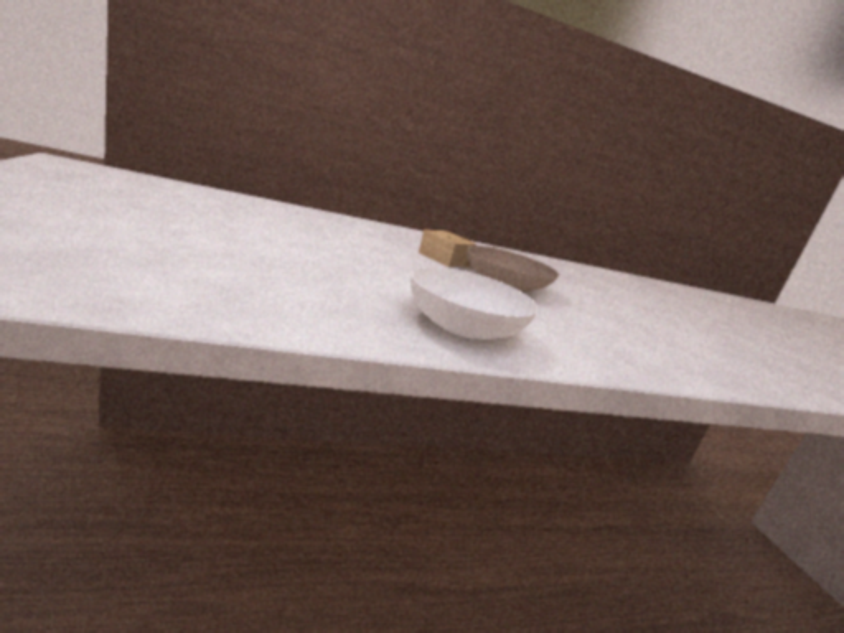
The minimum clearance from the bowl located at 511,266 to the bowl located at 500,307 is 0.102m.
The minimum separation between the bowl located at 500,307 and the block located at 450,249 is 0.171m.
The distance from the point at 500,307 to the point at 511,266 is 0.241m.
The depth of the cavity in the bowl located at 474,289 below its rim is 0.039m.
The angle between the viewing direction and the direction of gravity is 70 deg.
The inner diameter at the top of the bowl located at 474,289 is 0.125m.
